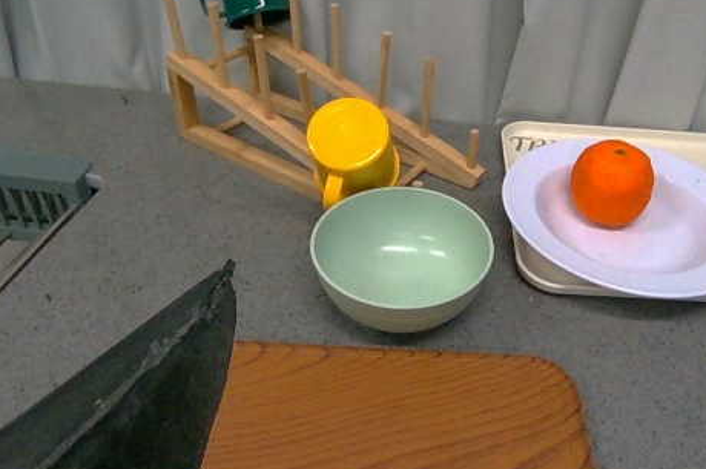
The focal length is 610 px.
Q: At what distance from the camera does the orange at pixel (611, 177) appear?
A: about 53.7 centimetres
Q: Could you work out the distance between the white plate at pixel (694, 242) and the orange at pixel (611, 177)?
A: about 11.1 centimetres
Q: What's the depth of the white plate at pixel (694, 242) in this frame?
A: about 56.9 centimetres
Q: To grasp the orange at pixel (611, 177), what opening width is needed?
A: about 7.1 centimetres
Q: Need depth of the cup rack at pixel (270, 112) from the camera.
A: about 58.7 centimetres
